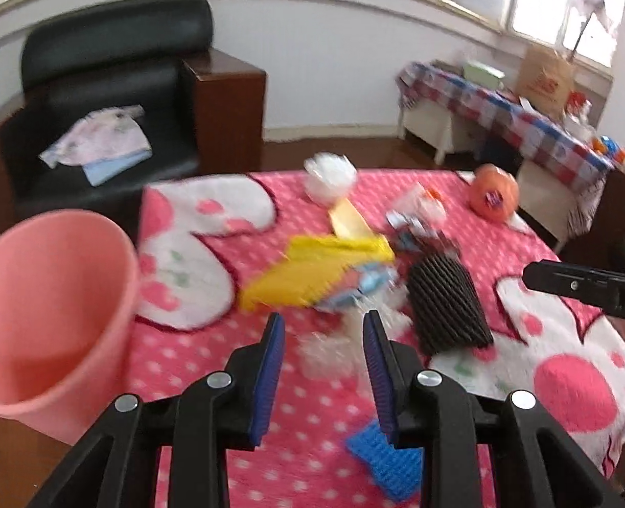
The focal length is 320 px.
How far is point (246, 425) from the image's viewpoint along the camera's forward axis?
68 mm

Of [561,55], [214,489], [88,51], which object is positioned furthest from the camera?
[561,55]

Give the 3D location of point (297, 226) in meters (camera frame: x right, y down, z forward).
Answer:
(-0.016, -0.030, 0.342)

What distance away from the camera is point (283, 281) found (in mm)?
223

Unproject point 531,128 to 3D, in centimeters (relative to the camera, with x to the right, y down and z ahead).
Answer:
(98.6, -56.4, 109.2)

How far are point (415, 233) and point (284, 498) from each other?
26.3 centimetres

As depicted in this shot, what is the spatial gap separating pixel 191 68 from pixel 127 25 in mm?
506

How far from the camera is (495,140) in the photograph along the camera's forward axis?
67.98 inches

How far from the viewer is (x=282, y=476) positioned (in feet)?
0.528

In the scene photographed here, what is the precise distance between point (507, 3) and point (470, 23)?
1.638 ft

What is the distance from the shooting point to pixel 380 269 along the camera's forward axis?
0.261m

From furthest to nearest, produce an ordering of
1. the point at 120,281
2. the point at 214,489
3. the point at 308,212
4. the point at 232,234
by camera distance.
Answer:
the point at 308,212, the point at 232,234, the point at 120,281, the point at 214,489

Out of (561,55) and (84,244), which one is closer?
(84,244)

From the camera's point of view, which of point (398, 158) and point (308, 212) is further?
point (398, 158)

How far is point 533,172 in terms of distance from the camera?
1.188 m

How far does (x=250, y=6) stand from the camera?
3.545 feet

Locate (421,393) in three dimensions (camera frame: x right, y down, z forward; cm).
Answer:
(2.8, 3.6, 7.2)

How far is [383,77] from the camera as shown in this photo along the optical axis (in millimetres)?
1630

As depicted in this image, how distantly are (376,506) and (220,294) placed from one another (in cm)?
20.6

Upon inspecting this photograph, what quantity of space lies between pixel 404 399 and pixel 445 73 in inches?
74.29

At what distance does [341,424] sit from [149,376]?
0.450ft

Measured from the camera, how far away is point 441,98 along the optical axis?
1511 mm

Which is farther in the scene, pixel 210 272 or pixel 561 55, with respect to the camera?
pixel 561 55
